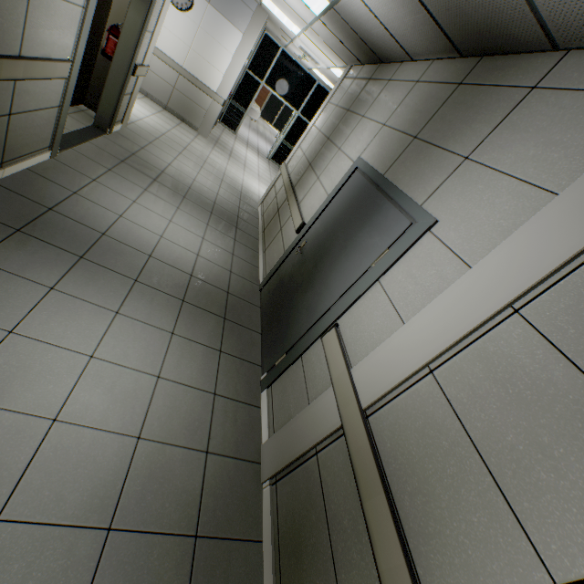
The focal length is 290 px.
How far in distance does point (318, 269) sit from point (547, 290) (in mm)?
1982

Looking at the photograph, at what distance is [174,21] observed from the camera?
22.9ft

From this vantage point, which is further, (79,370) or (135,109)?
(135,109)

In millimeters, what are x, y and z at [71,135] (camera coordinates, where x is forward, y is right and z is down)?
(4125, -3113, -2211)

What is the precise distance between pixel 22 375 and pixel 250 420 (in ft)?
5.44

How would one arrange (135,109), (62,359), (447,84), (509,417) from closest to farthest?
(509,417) < (62,359) < (447,84) < (135,109)

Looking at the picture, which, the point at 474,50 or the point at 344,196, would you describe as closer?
the point at 474,50

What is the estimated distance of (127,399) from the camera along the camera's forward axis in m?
2.11

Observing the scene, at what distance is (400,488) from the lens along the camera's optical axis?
141 cm

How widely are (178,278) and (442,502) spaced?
3084 millimetres

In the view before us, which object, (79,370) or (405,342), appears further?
(79,370)

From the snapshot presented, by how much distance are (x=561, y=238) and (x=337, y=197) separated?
8.03 feet

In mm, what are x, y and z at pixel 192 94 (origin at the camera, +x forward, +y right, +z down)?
(7863, -2666, -5320)

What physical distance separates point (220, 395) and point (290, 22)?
7.46m

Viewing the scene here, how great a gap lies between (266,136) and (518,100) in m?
17.1

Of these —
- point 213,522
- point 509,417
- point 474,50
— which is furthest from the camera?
point 474,50

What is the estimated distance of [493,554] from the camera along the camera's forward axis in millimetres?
1043

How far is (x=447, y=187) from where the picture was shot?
6.67 feet

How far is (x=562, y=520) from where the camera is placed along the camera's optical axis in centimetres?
94

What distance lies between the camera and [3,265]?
7.39 ft

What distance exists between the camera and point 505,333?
4.35ft

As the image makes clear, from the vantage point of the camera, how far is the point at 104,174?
3.98 m

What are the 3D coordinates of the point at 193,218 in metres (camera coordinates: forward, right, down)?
(4.63, -1.56, -1.17)
